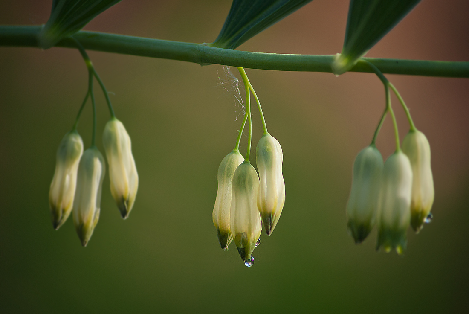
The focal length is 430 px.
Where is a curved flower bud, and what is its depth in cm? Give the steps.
Location: (420, 177)
Endpoints: (415, 130), (419, 230)
Size in the image = sqrt((419 - 415)^2 + (230 - 130)^2) = 100 px
Real size: about 1.6 cm
Depth = focal length * real size / size in the image = 430 * 1.6 / 100 = 6.9 cm
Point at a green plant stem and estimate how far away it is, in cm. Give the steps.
Location: (247, 109)
Endpoints: (241, 67), (248, 161)
Size in the image = sqrt((248 - 241)^2 + (161 - 67)^2) = 94 px
Real size: about 1.6 cm
Depth = focal length * real size / size in the image = 430 * 1.6 / 94 = 7.3 cm
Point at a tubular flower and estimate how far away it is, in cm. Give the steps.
Location: (244, 210)
Endpoints: (244, 161), (247, 265)
Size in the image = sqrt((247 - 244)^2 + (265 - 161)^2) = 104 px
Real size: about 1.7 cm
Depth = focal length * real size / size in the image = 430 * 1.7 / 104 = 7.0 cm
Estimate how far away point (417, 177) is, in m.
0.068
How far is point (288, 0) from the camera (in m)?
0.071
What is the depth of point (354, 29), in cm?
6.5
